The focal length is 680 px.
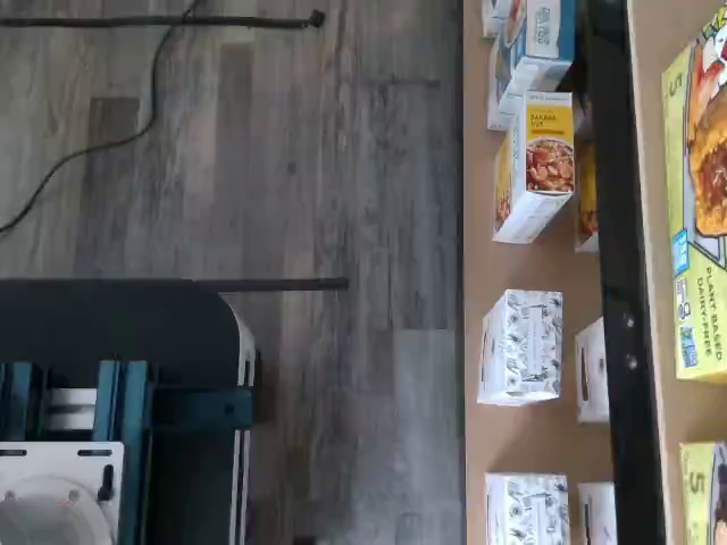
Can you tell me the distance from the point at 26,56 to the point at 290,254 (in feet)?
1.843

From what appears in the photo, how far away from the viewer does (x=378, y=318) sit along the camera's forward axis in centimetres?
103.4

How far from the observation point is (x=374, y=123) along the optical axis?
111.4 centimetres

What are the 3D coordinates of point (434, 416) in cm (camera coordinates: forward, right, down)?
(100.0, 9.0, 19.2)

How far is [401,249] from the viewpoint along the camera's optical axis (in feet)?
3.470

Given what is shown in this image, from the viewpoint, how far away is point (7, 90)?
112.8 centimetres

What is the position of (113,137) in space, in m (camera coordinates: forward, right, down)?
(1.107, -0.418, -0.236)

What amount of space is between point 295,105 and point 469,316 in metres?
0.457

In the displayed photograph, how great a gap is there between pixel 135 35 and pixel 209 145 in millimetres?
237

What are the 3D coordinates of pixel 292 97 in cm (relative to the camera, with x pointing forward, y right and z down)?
(112.1, -13.2, -30.7)

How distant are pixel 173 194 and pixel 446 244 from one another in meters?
0.438

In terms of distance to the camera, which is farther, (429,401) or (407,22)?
(407,22)

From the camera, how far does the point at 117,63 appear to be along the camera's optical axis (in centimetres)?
113.3

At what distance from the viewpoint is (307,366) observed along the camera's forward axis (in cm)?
102.1

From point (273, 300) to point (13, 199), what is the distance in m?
0.450

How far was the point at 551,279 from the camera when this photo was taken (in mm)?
954

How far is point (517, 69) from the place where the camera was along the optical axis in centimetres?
92.7

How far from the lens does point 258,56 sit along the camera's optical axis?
114.1cm

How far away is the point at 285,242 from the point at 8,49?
579mm
